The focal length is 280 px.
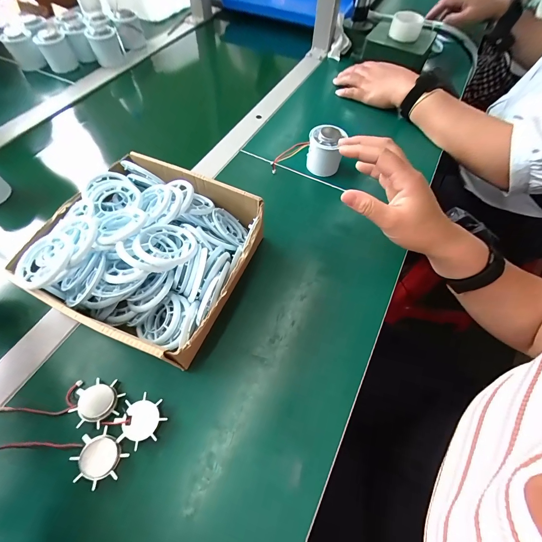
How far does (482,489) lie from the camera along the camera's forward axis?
19.0 cm

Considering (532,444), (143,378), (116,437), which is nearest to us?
(532,444)

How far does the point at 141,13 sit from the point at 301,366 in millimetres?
890

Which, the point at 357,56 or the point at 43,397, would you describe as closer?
the point at 43,397

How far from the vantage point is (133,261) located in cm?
25.5

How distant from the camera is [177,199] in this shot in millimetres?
306

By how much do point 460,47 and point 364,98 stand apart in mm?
321

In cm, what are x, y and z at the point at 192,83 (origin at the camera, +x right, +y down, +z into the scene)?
(-25.8, -61.7, 92.2)

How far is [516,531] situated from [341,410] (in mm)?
141

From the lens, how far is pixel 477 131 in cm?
43.3

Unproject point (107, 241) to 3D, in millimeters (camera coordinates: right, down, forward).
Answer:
(-153, -28, 263)

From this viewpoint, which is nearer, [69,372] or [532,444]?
[532,444]

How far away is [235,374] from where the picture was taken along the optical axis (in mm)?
290

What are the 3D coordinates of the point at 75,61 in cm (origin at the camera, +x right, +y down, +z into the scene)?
(-40.6, -43.5, 58.4)

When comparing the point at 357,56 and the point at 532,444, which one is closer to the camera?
the point at 532,444

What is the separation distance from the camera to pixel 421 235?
0.295 m

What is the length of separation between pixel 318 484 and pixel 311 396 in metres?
0.072

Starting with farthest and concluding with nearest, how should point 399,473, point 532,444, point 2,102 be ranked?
1. point 2,102
2. point 399,473
3. point 532,444

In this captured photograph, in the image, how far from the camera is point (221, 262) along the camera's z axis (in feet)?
0.935

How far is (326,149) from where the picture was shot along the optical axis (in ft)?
1.309

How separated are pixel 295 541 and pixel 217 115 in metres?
1.173

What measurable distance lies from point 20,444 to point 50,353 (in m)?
0.090

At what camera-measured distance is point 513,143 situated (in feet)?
1.334
